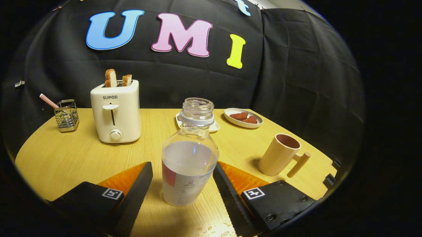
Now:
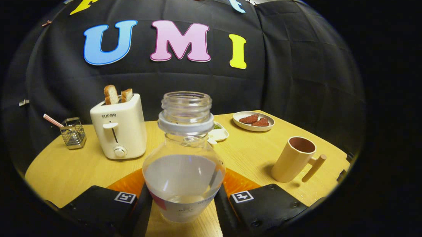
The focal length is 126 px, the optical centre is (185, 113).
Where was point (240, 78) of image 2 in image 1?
[235, 76]
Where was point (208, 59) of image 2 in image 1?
[207, 55]
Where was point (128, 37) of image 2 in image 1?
[133, 26]
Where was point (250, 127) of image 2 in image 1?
[240, 123]
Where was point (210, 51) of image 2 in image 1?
[210, 47]
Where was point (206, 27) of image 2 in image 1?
[210, 25]
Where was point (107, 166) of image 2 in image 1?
[101, 150]
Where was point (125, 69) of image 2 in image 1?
[125, 56]
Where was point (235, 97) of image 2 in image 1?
[227, 94]
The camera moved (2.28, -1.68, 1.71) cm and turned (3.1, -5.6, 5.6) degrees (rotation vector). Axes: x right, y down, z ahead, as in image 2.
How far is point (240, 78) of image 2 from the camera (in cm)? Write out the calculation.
Match in image 1: (235, 76)
Lens distortion: too large to triangulate
Estimated depth ≈ 78.9 cm
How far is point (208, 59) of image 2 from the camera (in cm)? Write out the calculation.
Match in image 1: (207, 55)
Lens distortion: too large to triangulate
Estimated depth ≈ 67.0 cm
